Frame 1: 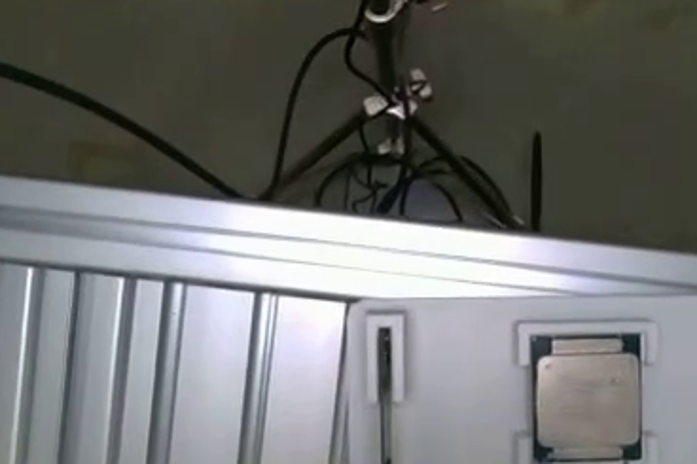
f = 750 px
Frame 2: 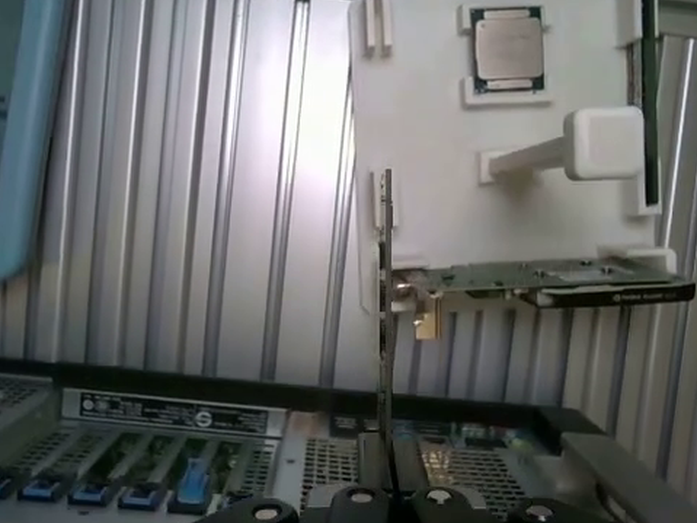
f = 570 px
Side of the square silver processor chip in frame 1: right.
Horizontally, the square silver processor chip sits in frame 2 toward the right.
